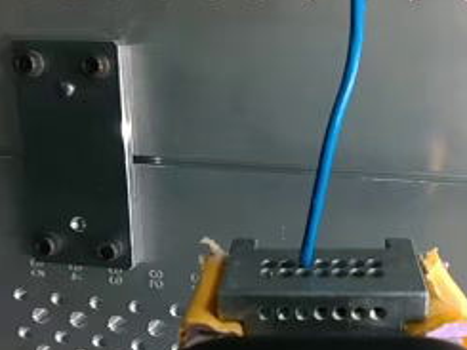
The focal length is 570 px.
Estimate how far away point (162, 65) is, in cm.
23.8
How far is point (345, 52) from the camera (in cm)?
22.3
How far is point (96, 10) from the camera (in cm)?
23.7
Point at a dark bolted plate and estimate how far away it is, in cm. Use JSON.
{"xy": [69, 151], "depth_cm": 25.1}
